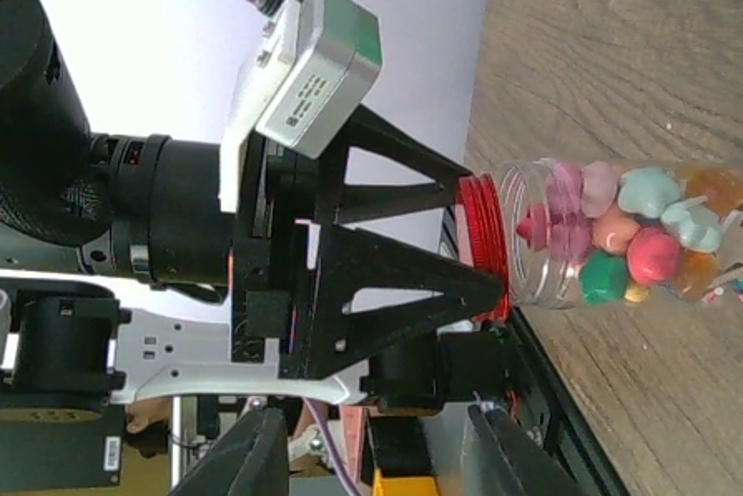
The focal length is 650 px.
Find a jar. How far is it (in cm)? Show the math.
Pixel: (572, 232)
Edge pixels: (630, 163), (636, 303)
Apparent size = √((636 − 630)² + (303 − 163)²) = 140 px
Actual size ≈ 5.9 cm
Depth = focal length × actual size ÷ apparent size = 650 × 5.9 ÷ 140 = 27.4 cm
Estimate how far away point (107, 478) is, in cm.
104.5
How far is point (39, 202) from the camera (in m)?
0.206
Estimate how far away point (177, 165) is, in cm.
23.9
